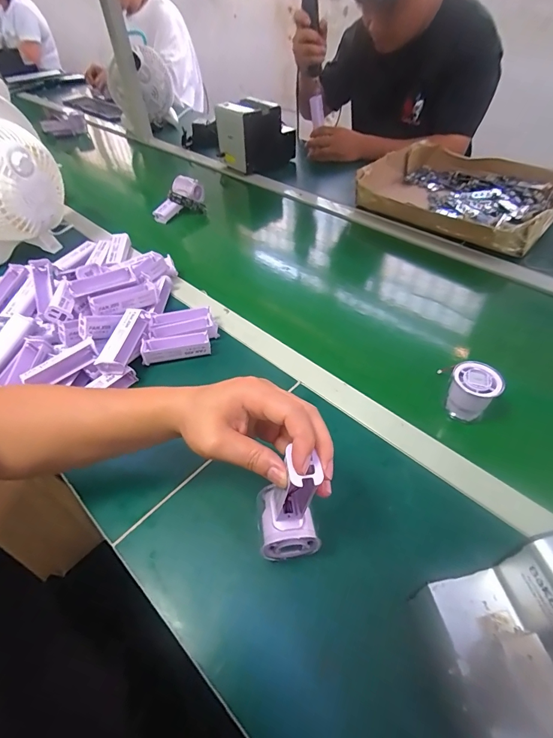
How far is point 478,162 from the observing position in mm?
908

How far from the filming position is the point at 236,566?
15.21 inches

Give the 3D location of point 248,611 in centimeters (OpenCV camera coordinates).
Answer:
(-2.7, 23.2, 35.9)

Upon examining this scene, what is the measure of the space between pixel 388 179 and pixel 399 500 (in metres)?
0.831

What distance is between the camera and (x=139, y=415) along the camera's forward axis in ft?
1.125

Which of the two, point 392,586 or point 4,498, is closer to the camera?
point 392,586

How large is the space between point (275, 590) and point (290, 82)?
2.804m

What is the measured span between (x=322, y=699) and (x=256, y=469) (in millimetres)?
207

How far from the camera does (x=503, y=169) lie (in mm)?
869

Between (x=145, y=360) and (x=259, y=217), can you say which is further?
(x=259, y=217)

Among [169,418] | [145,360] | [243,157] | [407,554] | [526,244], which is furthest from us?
[243,157]

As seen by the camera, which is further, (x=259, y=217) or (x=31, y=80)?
(x=31, y=80)

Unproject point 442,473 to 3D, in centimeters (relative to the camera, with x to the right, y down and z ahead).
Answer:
(19.2, 12.1, 43.4)

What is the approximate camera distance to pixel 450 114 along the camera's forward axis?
1044 millimetres

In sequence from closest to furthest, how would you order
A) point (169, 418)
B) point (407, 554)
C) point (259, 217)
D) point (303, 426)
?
point (303, 426), point (169, 418), point (407, 554), point (259, 217)

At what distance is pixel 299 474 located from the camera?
27.9 cm

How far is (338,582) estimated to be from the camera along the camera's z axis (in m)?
0.370

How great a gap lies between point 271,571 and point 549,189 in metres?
0.928

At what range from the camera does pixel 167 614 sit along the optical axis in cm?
35.3

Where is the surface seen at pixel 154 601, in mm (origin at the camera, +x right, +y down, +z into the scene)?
(-117, 224, 360)

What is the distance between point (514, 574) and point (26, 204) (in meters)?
0.893

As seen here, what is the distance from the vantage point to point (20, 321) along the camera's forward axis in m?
0.572

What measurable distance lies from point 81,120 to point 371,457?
163.1 centimetres
